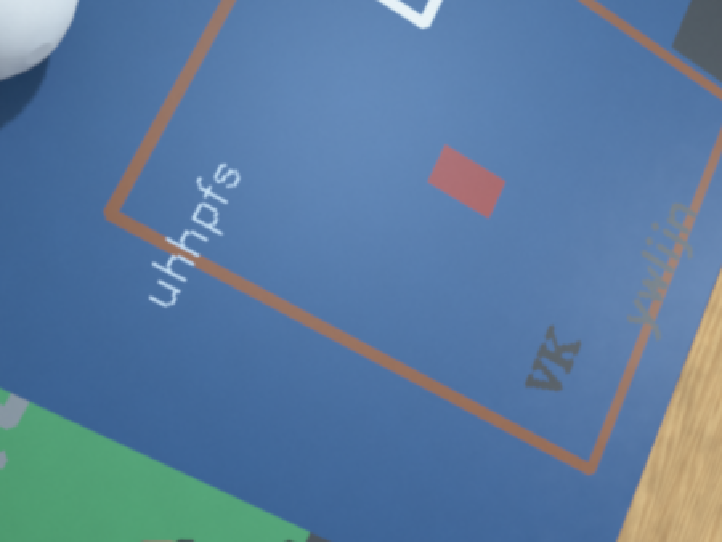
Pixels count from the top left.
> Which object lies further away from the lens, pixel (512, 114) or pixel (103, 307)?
pixel (512, 114)
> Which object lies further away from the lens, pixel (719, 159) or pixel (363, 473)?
pixel (719, 159)
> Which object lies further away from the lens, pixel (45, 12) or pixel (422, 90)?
pixel (422, 90)
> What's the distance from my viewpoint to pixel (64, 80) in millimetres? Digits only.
182
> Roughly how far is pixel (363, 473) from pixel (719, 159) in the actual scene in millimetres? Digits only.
142
